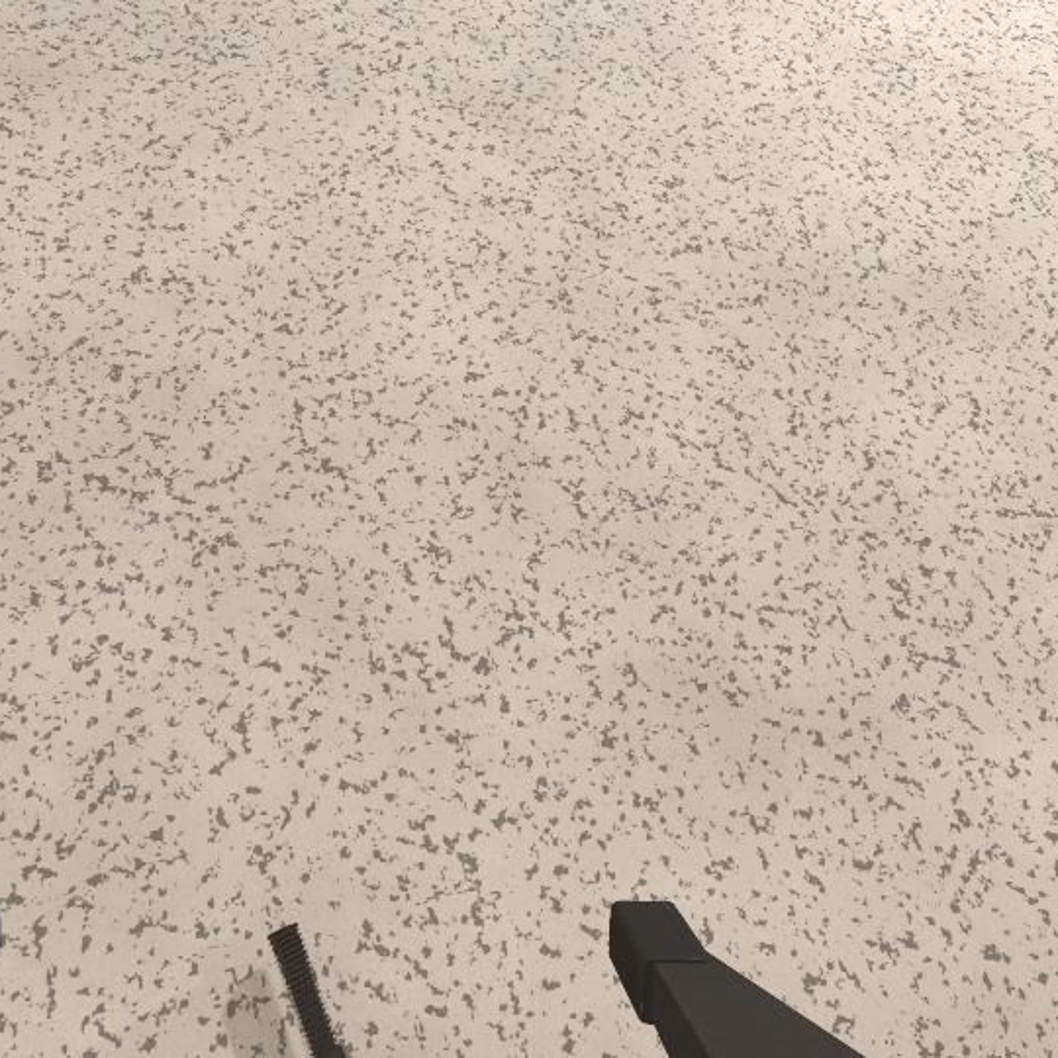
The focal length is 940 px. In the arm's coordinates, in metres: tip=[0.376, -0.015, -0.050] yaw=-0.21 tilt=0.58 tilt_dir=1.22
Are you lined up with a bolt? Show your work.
Bolt: pixel (304, 992)
Spot straight below the gripper: (302, 946)
Gap right in the image ~ 0.000 m
Gap up in the image ~ -0.007 m
Image right, in the arm's axes = (cos(yaw), sin(yaw)) = (cos(-0.21), sin(-0.21)) = (0.978, -0.208)
Image up, in the arm's axes = (-sin(yaw), cos(yaw)) = (0.208, 0.978)
Move = gap right * image right + gap up * image up = 0.000 * (0.978, -0.208) + (-0.007) * (0.208, 0.978) = (-0.001, -0.007) m
Goal = tip + move = (0.376, -0.015) + (-0.001, -0.007) = (0.375, -0.022) m
Length of the move = sqrt((-0.001)**2 + (-0.007)**2) = 0.007 m
Lined up (within 0.02 m)? 0.007 < 0.02, so yes
